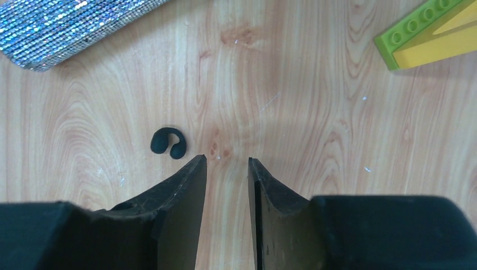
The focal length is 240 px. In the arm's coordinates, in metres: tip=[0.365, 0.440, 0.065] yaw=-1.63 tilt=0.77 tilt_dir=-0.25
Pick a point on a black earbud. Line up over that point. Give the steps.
Black earbud: at (160, 142)
Spot straight below the gripper: (218, 148)
Error right in the image ≈ -0.045 m
Error up in the image ≈ 0.008 m
Image right, in the arm's axes = (cos(yaw), sin(yaw)) = (cos(-1.63), sin(-1.63)) = (-0.059, -0.998)
Image up, in the arm's axes = (-sin(yaw), cos(yaw)) = (0.998, -0.059)
Move = error right × image right + error up × image up = -0.045 × (-0.059, -0.998) + 0.008 × (0.998, -0.059) = (0.011, 0.044) m
Target = tip + move = (0.365, 0.440) + (0.011, 0.044) = (0.376, 0.484) m
Length of the move = √(0.011² + 0.044²) = 0.045 m
Lined up before moving (within 0.02 m)? 0.045 ≥ 0.02, so no
